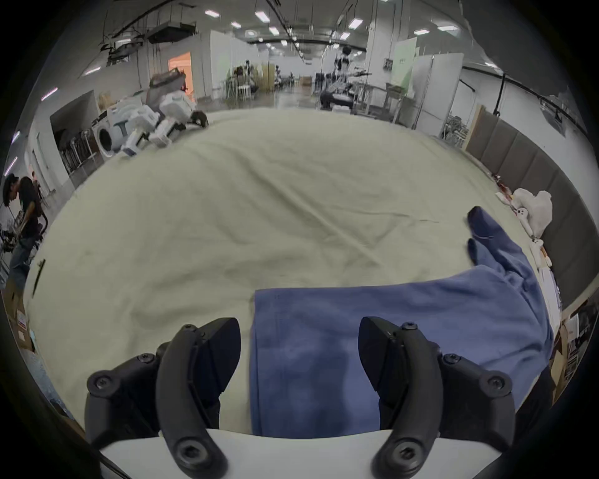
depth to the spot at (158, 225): 7.4 in.
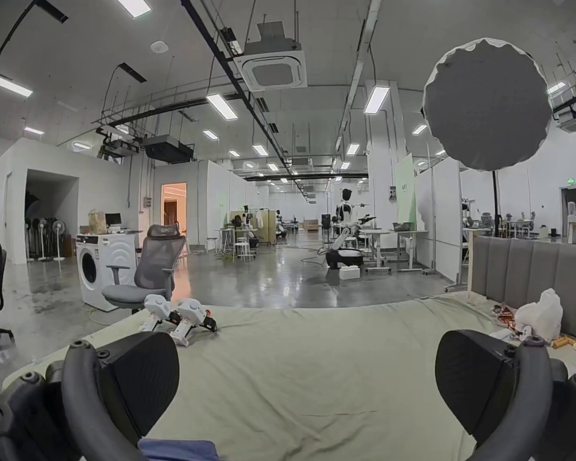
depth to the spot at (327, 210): 300.8 in.
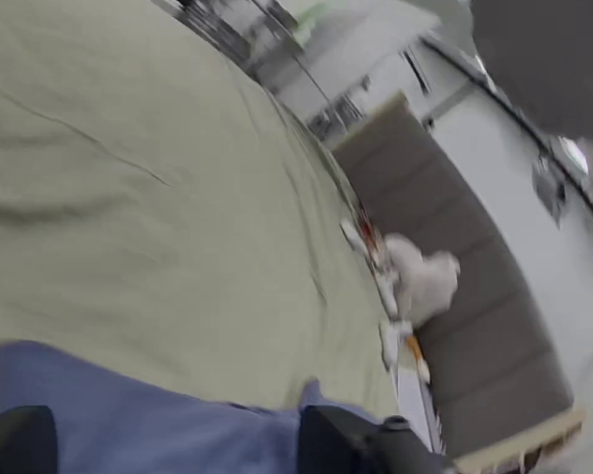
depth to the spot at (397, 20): 111.0 in.
